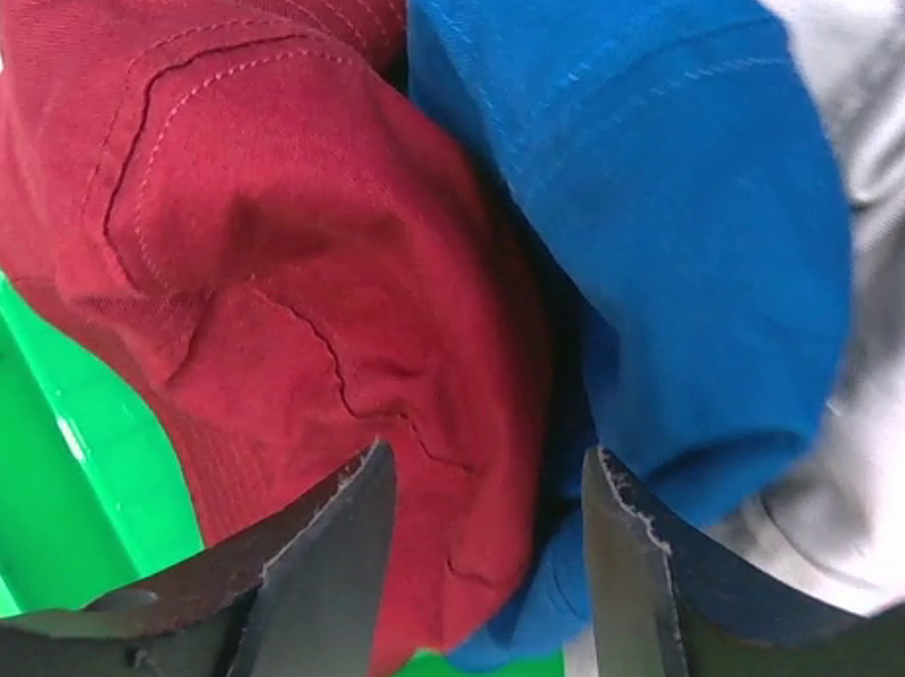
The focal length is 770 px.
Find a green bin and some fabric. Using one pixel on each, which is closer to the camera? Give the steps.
Green bin: pixel (44, 466), depth ≈ 30.2 cm
Fabric: pixel (625, 85), depth ≈ 11.9 cm
Comparison: 11.9 < 30.2
Closer to the camera: fabric
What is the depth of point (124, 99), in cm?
13.9
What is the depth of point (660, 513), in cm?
11.0
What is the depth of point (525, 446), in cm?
17.4
